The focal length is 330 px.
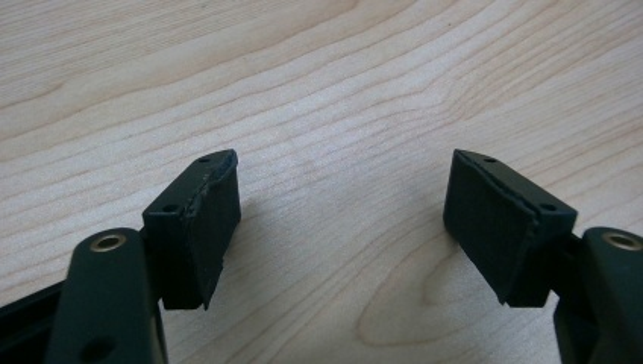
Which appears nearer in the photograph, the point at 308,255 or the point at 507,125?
the point at 308,255

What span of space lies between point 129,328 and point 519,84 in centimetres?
15.0

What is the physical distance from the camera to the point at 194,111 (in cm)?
12.3

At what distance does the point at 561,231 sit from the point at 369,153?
63 mm

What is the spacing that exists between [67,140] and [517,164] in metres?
0.16

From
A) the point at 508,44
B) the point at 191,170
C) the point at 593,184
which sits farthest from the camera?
the point at 508,44

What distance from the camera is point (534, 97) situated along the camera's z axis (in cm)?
12.8

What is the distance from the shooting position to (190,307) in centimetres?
7.2

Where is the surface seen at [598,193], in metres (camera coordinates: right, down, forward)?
(0.095, 0.004, 0.111)

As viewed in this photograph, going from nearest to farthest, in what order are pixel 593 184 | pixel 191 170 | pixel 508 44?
1. pixel 191 170
2. pixel 593 184
3. pixel 508 44

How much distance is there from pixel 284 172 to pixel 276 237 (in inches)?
0.90

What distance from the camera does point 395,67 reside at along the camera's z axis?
0.13m

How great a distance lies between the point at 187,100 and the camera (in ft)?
0.41

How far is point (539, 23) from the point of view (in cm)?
14.6

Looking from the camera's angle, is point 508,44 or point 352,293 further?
point 508,44

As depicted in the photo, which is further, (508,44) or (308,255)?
(508,44)

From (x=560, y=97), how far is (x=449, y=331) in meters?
0.10

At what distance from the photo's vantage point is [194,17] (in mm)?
144

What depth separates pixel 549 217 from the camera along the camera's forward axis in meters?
0.06

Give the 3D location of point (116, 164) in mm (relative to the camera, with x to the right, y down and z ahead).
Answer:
(-70, -6, 112)

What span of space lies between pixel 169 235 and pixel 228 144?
5.7cm

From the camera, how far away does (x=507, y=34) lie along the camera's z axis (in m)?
0.14

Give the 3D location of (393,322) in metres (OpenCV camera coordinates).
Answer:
(0.021, 0.040, 0.093)
